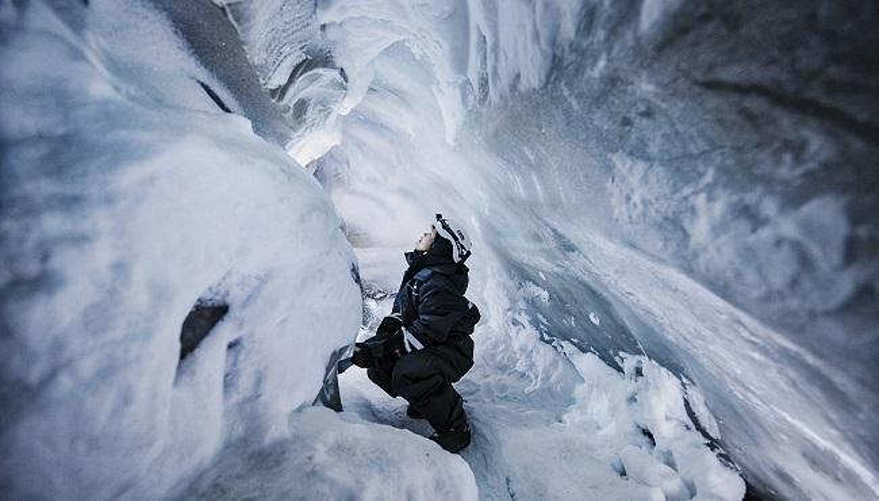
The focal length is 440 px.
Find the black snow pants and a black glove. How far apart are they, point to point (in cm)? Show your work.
Black snow pants: at (430, 381), depth ≈ 208.5 cm
Black glove: at (379, 351), depth ≈ 225.5 cm
Difference across the image ≈ 28.5 cm
Depth difference = 225.5 − 208.5 = 17.0 cm
Total distance = √(difference across the image² + depth difference²) = √(28.5² + 17.0²) = 33.2 cm
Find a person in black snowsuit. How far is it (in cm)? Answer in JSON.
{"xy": [430, 336], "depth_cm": 217.2}
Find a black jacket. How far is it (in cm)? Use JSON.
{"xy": [436, 301], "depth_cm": 225.4}
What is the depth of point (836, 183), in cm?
98.9
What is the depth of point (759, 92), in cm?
104.0
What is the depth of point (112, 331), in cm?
99.7
